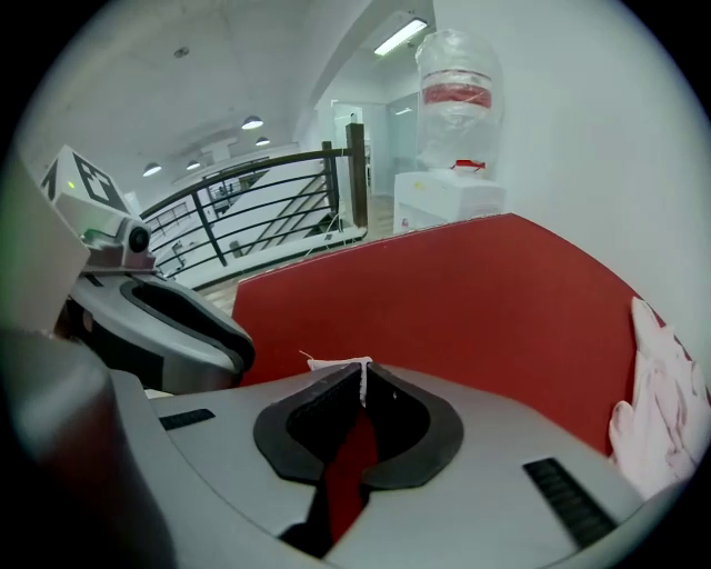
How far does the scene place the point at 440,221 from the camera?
436 mm

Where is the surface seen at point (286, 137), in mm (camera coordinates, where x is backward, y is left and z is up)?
(-3938, 2344, 4442)

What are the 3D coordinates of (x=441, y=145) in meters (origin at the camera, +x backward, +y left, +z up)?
(-0.372, -0.223, 0.389)

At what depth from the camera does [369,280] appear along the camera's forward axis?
0.209 meters

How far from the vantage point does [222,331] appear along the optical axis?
0.080m

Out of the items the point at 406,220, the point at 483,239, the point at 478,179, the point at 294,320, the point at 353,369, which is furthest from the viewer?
the point at 406,220

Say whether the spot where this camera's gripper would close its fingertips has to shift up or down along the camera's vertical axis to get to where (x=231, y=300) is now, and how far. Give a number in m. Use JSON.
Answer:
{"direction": "down", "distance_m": 0.118}

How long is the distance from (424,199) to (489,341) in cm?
45.5

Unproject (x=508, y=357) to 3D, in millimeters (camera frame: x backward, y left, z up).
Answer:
(-114, -129, -67)

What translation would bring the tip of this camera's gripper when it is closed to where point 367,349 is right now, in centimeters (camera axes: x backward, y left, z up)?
(-3.2, -1.1, -0.5)

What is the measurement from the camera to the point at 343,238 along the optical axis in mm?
2002

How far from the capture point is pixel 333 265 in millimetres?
241

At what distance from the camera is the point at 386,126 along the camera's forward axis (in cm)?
296.7

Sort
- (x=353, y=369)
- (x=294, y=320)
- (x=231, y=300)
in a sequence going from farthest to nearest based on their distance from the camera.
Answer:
(x=231, y=300) > (x=294, y=320) > (x=353, y=369)

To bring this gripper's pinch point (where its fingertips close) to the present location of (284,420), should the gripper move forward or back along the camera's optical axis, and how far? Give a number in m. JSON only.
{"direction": "back", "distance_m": 0.063}

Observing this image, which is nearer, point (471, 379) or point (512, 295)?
point (471, 379)

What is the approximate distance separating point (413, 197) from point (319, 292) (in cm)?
46.9

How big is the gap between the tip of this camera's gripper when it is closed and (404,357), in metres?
0.049

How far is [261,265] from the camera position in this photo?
1.683m

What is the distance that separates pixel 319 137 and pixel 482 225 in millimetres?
4220

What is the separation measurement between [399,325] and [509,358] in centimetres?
10.7

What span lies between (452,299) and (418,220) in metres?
0.419

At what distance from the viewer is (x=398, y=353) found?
0.435ft

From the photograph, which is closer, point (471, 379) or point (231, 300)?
point (471, 379)

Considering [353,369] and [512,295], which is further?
[512,295]

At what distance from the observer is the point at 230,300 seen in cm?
132.2

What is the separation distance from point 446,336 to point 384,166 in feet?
14.574
